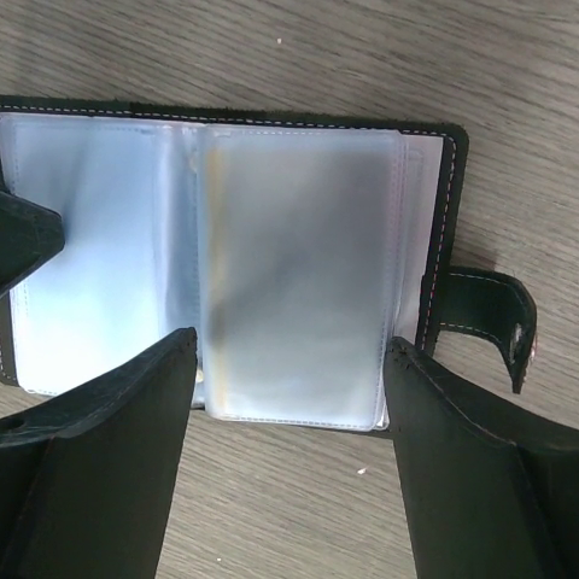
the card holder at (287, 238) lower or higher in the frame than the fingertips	Higher.
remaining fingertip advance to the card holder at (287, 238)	1.8 centimeters.
